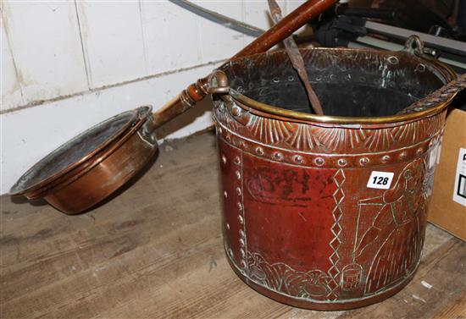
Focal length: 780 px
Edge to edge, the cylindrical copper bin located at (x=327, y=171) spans 12.4 in.
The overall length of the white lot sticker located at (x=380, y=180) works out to 1.4 in.
